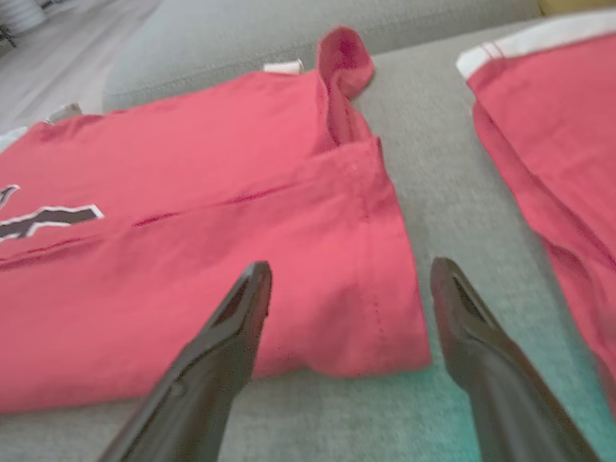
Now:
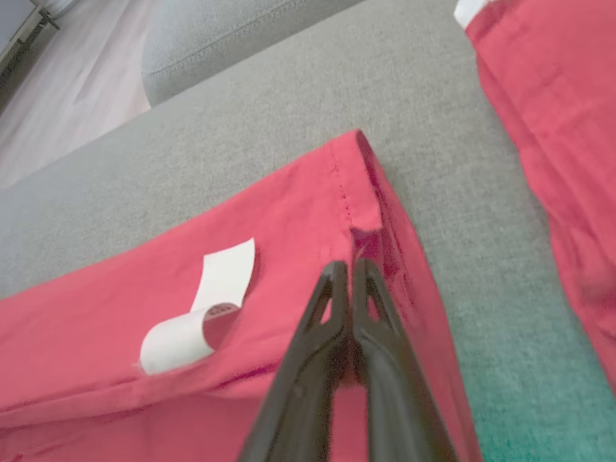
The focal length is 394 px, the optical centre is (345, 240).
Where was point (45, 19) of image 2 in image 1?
[2, 35]
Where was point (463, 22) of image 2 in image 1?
[465, 73]
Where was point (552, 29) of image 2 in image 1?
[553, 87]
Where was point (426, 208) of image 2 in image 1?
[417, 242]
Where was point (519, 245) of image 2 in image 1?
[515, 286]
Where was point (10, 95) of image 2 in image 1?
out of view
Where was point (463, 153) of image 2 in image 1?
[455, 195]
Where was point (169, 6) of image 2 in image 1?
[147, 37]
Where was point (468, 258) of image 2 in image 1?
hidden
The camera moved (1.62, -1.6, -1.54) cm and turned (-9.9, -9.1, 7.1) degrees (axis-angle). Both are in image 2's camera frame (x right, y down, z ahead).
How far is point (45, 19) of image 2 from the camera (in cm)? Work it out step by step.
In image 1: (2, 35)
Lens distortion: too large to triangulate
Depth: about 252.0 cm
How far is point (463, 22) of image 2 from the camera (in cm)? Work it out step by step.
In image 1: (465, 73)
Lens distortion: small
Without the rotation = (465, 73) rotated by (9.9, 9.1, -7.1) degrees = (524, -50)
Shift in y = -50 - 22 = -72 px
Pixels from centre = -50 - 240 = -290 px
Depth = (focal length * move down - pixels from centre * move ahead) / shift = (394 * (-1.6) - (-290) * (-1.54)) / (-72) = (-630.4 - 446.6) / (-72) = -1077 / (-72) = 15.0 cm
